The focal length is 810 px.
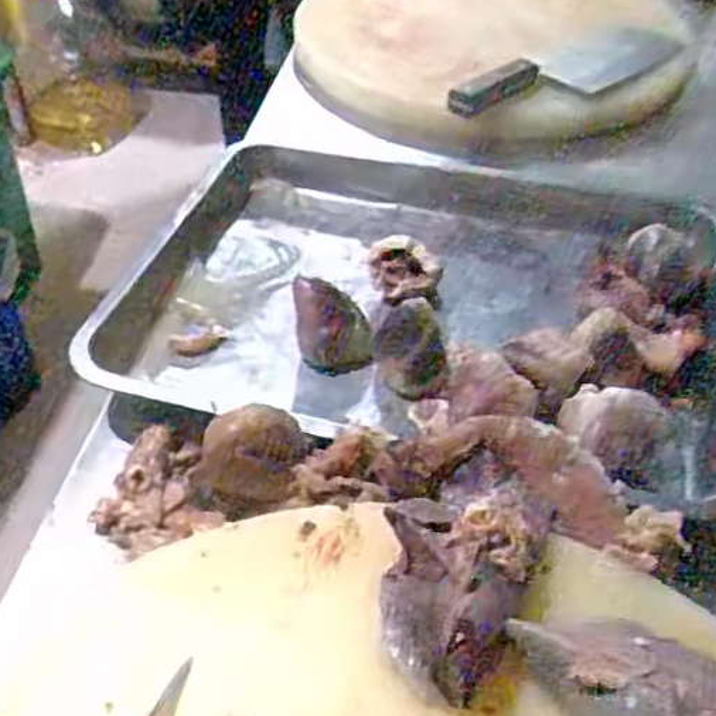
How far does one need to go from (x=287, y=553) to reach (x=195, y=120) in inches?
78.22

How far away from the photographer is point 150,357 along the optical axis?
0.584 metres

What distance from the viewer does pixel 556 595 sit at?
0.401m

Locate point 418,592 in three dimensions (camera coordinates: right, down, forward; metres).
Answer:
(0.029, 0.112, 0.383)

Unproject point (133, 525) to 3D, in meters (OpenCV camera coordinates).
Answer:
(-0.136, 0.102, 0.485)

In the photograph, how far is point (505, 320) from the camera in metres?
0.647

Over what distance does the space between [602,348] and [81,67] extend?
6.816ft

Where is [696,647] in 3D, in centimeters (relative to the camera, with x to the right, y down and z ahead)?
(15.4, 13.2, 36.7)

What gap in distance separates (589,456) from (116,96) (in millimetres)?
2131

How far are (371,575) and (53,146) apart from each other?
227.8cm

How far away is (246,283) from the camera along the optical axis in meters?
0.661

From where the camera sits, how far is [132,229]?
7.289ft

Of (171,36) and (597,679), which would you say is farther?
(171,36)

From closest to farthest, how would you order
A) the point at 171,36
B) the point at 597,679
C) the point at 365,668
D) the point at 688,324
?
the point at 597,679
the point at 365,668
the point at 688,324
the point at 171,36

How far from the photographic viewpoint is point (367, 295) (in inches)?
25.43

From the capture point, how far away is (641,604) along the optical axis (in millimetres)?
387

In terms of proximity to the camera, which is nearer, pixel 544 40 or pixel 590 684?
pixel 590 684

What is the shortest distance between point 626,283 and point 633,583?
29.0cm

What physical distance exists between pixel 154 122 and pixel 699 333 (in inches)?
79.33

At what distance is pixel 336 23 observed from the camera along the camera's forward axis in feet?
3.744

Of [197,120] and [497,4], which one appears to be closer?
[497,4]

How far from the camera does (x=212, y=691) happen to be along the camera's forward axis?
0.361m

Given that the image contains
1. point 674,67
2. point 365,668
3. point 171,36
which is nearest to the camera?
point 365,668
